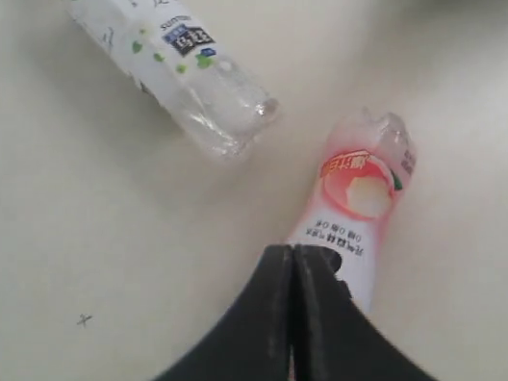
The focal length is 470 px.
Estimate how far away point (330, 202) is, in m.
0.307
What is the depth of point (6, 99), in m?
0.338
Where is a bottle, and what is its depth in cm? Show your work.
Location: (128, 12)
Opposite edges: (123, 71), (186, 7)
Apparent size = sqrt((186 - 123)^2 + (71 - 7)^2) = 90 px
True size ≈ 6.1 cm
Depth = focal length * true size / apparent size = 470 * 6.1 / 90 = 31.9 cm
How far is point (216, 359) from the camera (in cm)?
6.9
